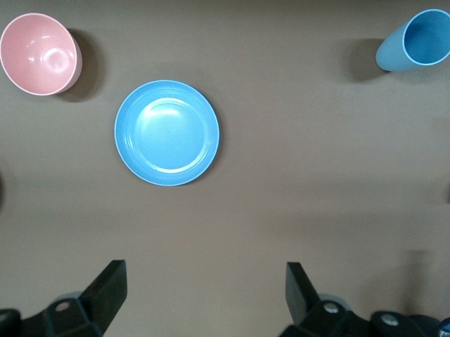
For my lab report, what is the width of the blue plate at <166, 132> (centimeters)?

20.2 centimeters

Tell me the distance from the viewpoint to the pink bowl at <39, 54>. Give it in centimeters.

50.3 centimeters

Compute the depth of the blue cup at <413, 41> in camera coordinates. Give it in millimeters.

467 millimeters

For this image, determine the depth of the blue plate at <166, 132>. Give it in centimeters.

53.1 centimeters

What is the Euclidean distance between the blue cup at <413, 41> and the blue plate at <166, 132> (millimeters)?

470 millimeters

